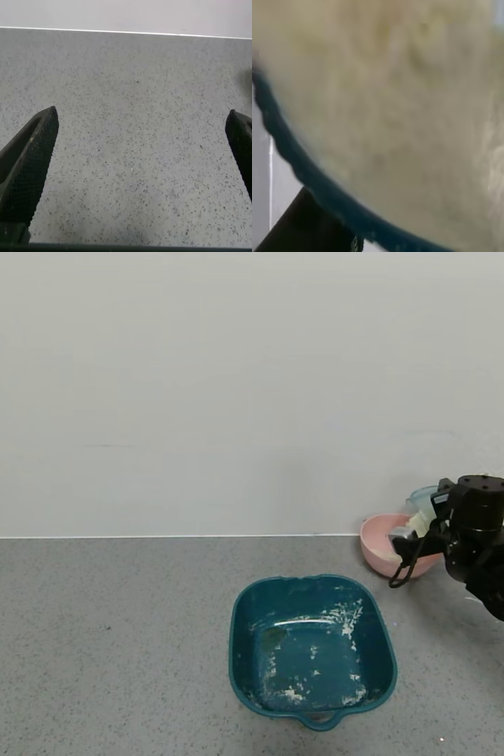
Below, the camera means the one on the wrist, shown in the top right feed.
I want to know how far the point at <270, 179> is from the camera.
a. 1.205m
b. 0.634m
b. 0.634m
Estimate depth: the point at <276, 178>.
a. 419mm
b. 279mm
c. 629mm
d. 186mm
c. 629mm
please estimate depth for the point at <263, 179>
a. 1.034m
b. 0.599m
b. 0.599m
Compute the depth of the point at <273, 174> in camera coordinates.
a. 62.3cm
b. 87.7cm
a. 62.3cm
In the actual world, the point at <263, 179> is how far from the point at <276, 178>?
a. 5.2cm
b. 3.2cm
b. 3.2cm
